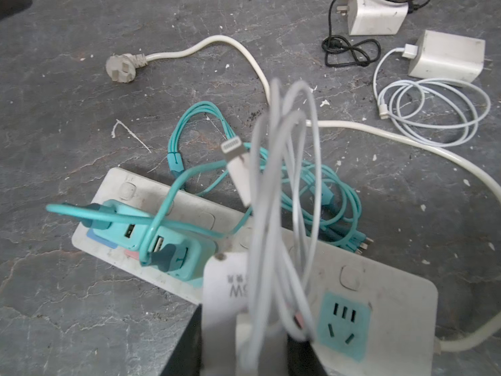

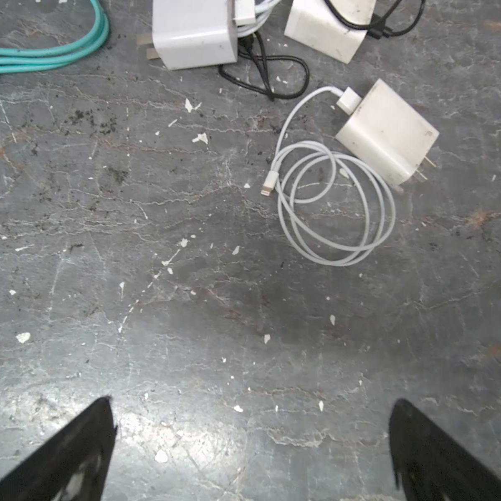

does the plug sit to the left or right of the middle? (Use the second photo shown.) Right
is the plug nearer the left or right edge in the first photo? Left
